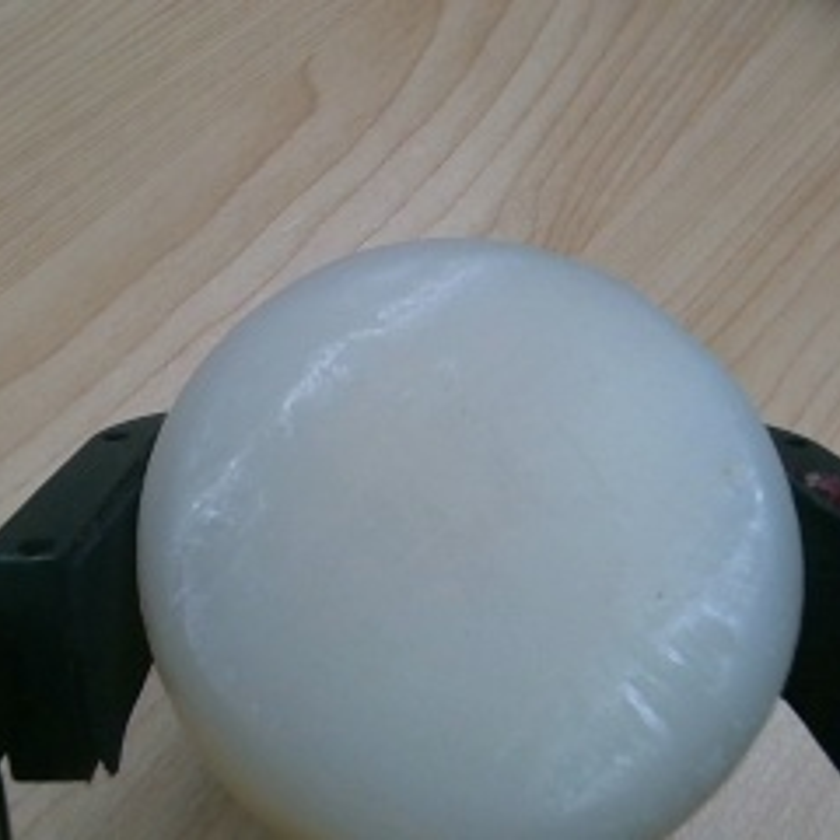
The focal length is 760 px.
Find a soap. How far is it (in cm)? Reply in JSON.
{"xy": [474, 540], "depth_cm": 5.8}
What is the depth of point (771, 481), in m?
0.064
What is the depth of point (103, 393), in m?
0.149
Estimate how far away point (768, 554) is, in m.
0.061
